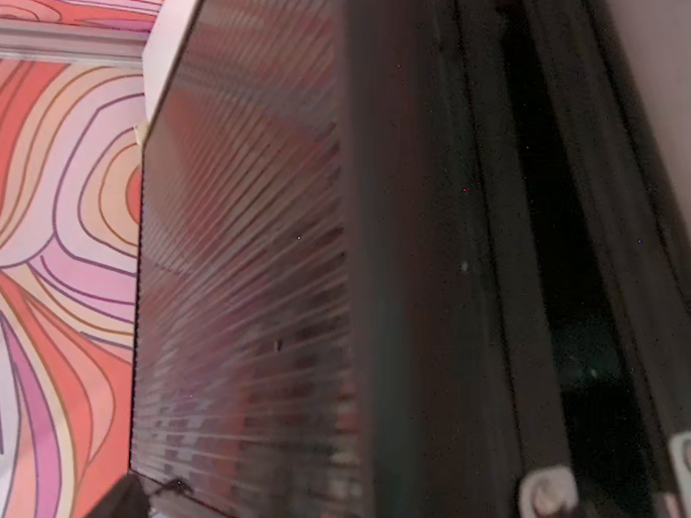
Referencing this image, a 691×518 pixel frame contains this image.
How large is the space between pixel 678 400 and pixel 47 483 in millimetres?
740

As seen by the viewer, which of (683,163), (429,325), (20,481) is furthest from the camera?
(20,481)

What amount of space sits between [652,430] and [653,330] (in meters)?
0.018

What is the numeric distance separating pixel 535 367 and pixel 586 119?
5.4cm

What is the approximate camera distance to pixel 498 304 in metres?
0.096

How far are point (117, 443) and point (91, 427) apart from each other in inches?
1.48

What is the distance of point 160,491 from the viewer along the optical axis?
246mm

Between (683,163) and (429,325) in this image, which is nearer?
(429,325)

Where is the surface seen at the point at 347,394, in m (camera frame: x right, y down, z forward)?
(0.000, 0.024, 0.114)

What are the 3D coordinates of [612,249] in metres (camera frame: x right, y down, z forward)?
(0.052, -0.002, 0.109)

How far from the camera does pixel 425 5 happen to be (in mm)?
103

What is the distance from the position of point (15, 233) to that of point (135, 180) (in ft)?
0.503

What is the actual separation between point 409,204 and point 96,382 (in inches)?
28.17

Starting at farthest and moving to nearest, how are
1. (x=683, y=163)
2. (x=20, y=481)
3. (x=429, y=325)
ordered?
1. (x=20, y=481)
2. (x=683, y=163)
3. (x=429, y=325)

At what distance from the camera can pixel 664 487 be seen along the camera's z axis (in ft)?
0.331

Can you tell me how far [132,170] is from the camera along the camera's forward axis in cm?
75.6

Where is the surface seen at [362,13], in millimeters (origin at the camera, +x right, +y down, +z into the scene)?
(3, -45, 106)

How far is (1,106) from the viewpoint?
0.682 metres

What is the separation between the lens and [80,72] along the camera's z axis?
0.730 meters

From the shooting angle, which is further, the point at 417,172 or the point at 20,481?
the point at 20,481

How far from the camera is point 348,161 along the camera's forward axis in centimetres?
10.4

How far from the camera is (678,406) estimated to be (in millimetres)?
106
